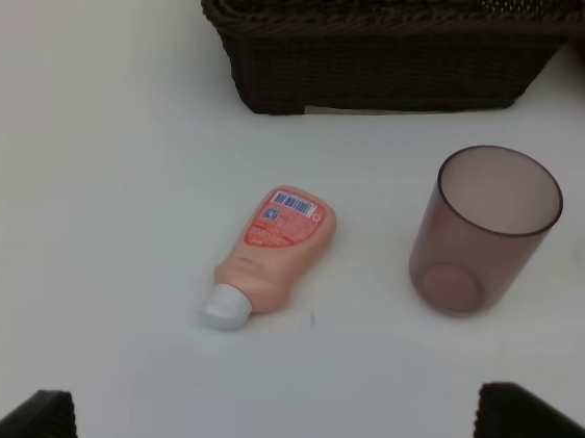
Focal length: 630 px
TCP lateral offset to the dark basket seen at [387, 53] = right 9.6 cm
the tube along-axis offset from the gripper tips = 27.8 cm
the cup camera depth = 34.6 cm
